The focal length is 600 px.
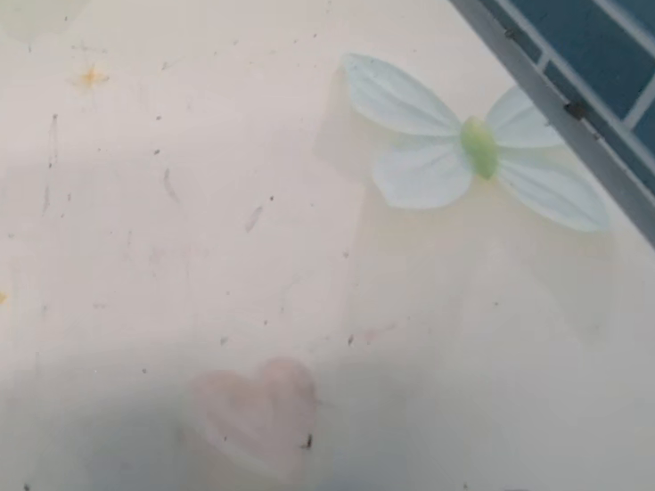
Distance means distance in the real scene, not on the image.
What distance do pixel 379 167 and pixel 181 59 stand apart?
0.315 feet

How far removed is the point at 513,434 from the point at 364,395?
0.042 m

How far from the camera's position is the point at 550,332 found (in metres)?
0.216

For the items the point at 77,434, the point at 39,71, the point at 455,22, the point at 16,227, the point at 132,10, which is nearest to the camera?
the point at 77,434

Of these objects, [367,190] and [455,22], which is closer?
[367,190]

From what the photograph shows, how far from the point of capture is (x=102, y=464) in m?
0.158

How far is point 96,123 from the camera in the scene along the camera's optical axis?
0.223 meters

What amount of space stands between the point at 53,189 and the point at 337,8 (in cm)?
16.6

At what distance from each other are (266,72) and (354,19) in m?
0.061

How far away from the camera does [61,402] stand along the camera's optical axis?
163 mm

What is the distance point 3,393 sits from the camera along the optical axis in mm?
161

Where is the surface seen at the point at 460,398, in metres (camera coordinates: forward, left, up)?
(0.195, -0.036, -0.041)

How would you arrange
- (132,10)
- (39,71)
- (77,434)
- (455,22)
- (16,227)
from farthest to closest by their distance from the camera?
(455,22)
(132,10)
(39,71)
(16,227)
(77,434)

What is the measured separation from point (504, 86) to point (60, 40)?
0.198 meters

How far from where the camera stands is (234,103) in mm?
245

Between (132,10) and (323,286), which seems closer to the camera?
(323,286)

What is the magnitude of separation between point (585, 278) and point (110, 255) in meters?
0.162

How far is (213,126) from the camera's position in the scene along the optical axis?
0.236 metres

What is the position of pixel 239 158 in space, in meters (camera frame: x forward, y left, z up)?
(0.229, 0.035, 0.031)

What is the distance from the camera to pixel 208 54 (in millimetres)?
259

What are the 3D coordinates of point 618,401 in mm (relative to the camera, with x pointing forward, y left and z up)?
(208, -82, -42)

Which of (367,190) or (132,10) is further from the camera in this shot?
(132,10)

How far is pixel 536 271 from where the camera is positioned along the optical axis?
0.751ft
